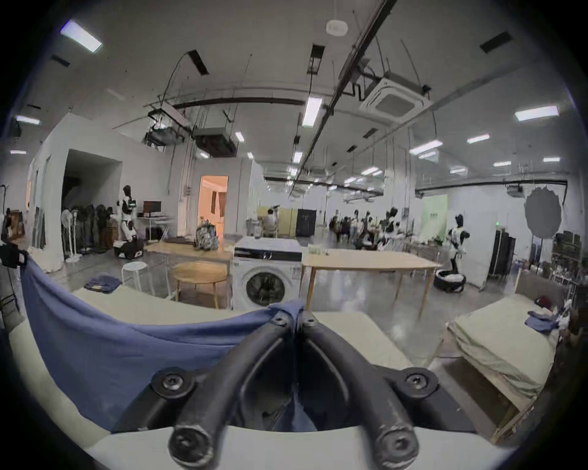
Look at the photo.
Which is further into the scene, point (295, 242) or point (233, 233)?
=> point (233, 233)
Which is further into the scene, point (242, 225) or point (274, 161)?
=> point (274, 161)
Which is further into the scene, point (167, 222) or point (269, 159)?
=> point (269, 159)
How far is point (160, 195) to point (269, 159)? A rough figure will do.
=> about 5.3 m
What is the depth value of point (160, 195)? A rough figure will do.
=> about 4.8 m
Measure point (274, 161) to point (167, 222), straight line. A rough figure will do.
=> about 5.6 m
